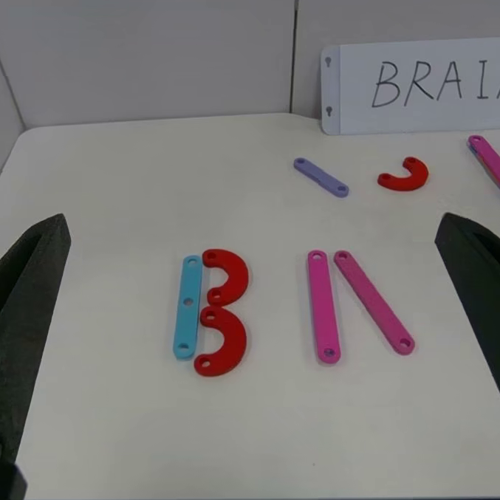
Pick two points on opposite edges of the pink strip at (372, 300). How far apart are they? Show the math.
True span ≈ 12.5 cm
Endpoints: (337, 251), (410, 353)
Apparent span = √((410 − 337)² + (353 − 251)²) = 125 px
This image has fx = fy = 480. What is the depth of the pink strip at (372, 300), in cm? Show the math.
Distance = focal length × true span ÷ apparent span = 480 × 12.5 ÷ 125 = 48.0 cm
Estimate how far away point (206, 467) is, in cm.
36.3
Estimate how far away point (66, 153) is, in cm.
65.9
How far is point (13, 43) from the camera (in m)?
0.62
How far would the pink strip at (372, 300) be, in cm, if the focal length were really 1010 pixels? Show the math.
Distance = focal length × true span ÷ apparent span = 1010 × 12.5 ÷ 125 = 101.0 cm
